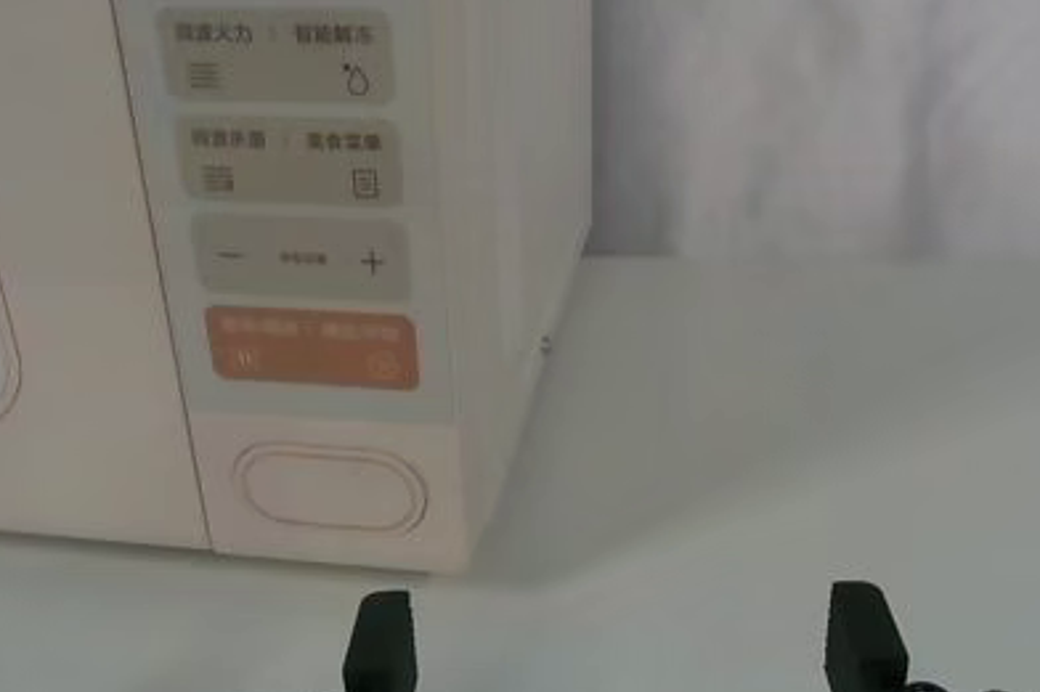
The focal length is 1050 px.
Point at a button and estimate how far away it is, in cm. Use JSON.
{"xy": [322, 489], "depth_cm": 30.0}
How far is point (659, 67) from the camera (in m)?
0.594
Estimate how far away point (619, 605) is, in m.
0.315
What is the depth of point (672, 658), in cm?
29.6
